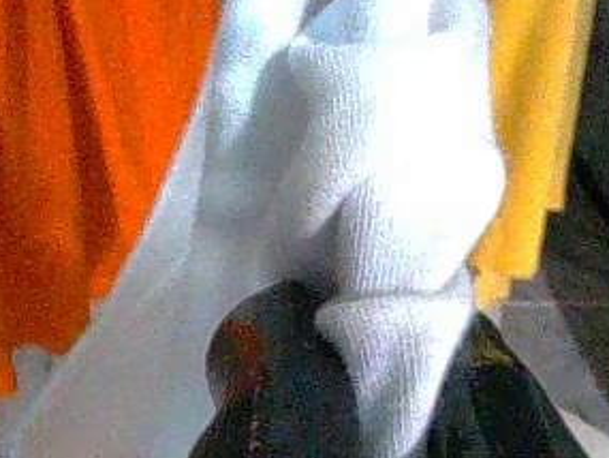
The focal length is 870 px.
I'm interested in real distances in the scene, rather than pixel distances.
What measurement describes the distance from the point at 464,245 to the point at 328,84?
0.79 inches

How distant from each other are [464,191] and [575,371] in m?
0.956

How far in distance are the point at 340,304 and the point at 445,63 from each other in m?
0.026

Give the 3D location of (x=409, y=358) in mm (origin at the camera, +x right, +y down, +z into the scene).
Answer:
(9, 11, 71)

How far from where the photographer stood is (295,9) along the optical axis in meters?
0.093

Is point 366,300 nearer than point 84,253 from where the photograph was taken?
Yes

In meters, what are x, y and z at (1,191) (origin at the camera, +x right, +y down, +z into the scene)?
(-0.219, -0.026, 0.616)

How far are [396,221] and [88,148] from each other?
62.1 cm

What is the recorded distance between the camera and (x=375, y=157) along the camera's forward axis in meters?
0.079

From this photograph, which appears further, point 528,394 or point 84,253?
point 84,253

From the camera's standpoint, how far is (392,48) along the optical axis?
0.272 feet

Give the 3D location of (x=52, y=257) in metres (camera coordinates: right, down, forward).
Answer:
(-0.202, 0.024, 0.682)

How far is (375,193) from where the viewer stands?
78mm

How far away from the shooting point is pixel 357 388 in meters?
0.071

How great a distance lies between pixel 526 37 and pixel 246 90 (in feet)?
1.699

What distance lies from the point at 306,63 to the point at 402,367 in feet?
0.109

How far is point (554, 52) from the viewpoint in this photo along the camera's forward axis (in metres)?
0.588

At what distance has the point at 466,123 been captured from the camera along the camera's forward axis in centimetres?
8.2

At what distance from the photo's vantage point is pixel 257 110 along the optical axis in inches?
3.82

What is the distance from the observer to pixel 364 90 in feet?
0.266
